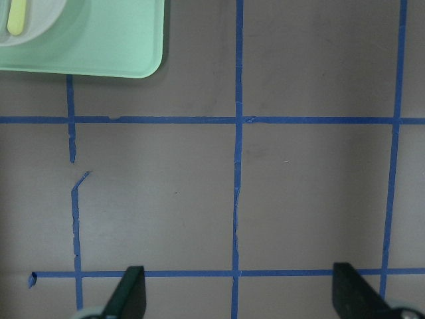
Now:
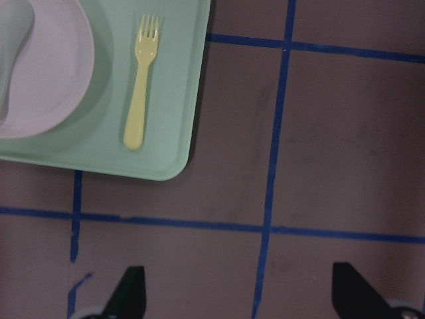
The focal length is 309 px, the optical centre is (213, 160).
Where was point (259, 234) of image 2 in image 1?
[233, 124]
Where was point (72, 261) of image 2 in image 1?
[72, 162]
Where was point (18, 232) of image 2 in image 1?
[22, 139]
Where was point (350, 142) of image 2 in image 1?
[307, 33]
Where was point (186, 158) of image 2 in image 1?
[160, 56]
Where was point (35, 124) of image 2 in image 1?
[26, 39]
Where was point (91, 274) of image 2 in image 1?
[89, 172]
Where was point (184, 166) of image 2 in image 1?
[160, 63]
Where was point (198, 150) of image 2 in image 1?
[172, 51]
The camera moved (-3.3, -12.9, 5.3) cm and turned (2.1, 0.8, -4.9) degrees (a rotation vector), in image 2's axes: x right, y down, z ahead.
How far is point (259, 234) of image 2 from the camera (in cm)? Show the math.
Match in image 1: (233, 124)
Lens distortion: small
Corrected for the turn = (233, 124) rotated by (-2.1, -0.8, 4.9) degrees = (231, 137)
Shift in y = 137 − 234 = -97 px
Pixels from centre = 137 − 160 = -23 px
Depth = (focal length × move down − pixels from centre × move ahead) ÷ shift = (309 × (-12.9) − (-23) × 5.3) ÷ (-97) = (-3986.1 − (-121.9)) ÷ (-97) = -3864.2 ÷ (-97) = 39.8 cm
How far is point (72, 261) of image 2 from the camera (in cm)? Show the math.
Match in image 1: (72, 162)
Lens distortion: small
Corrected for the turn = (72, 162) rotated by (-2.1, -0.8, 4.9) degrees = (67, 161)
Shift in y = 161 − 261 = -100 px
Pixels from centre = 161 − 160 = 1 px
Depth = (focal length × move down − pixels from centre × move ahead) ÷ shift = (309 × (-12.9) − 1 × 5.3) ÷ (-100) = (-3986.1 − 5.3) ÷ (-100) = -3991.4 ÷ (-100) = 39.9 cm
